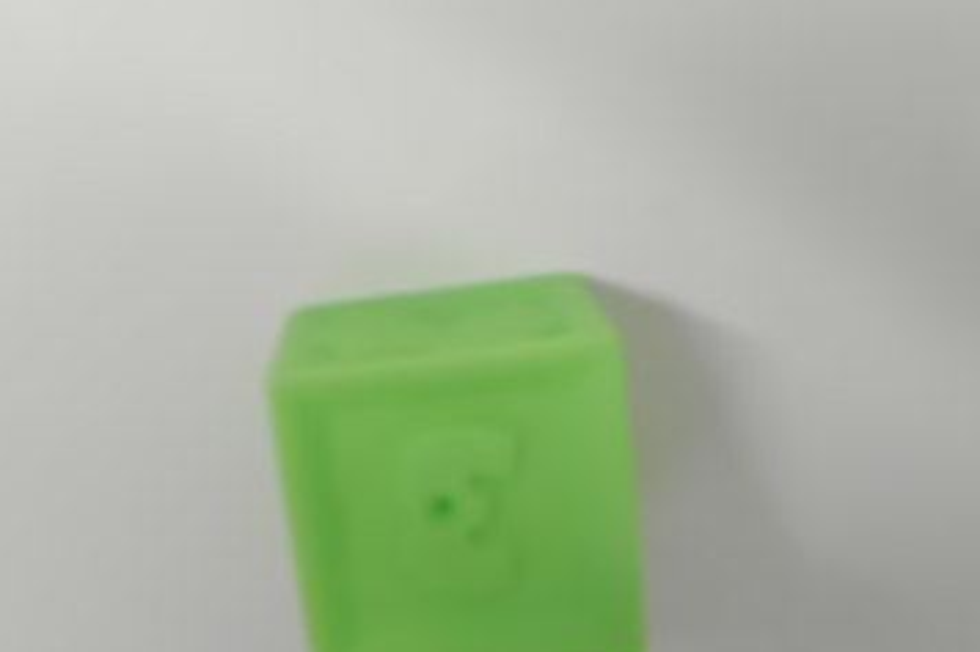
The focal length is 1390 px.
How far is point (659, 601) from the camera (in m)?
0.270
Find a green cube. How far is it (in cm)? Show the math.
Location: (455, 419)
Edges: (288, 502), (632, 463)
Span in pixels = √((632 − 288)² + (502 − 463)²) = 346 px
Real span ≈ 5.3 cm
Distance = focal length × real span / span in pixels = 1390 × 5.3 / 346 = 21.3 cm
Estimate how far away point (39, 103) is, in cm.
24.3
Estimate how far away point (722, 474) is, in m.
0.263
